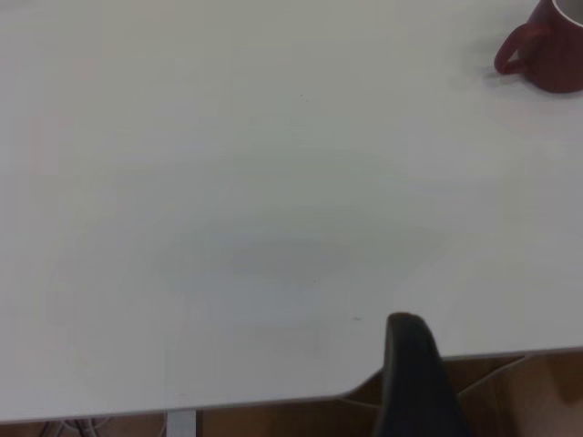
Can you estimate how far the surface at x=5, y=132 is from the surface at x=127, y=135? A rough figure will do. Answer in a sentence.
The 3D distance between the surface at x=127, y=135 and the surface at x=5, y=132 comes to 12 cm.
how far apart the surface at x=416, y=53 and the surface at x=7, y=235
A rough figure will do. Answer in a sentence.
Measured point to point, the surface at x=416, y=53 and the surface at x=7, y=235 are 45 cm apart.
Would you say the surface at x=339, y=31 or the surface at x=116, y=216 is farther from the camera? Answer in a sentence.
In terms of distance to the camera, between the surface at x=339, y=31 and the surface at x=116, y=216 the larger belongs to the surface at x=339, y=31.
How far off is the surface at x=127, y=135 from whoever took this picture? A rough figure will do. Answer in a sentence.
The image puts the surface at x=127, y=135 at a depth of 56 cm.
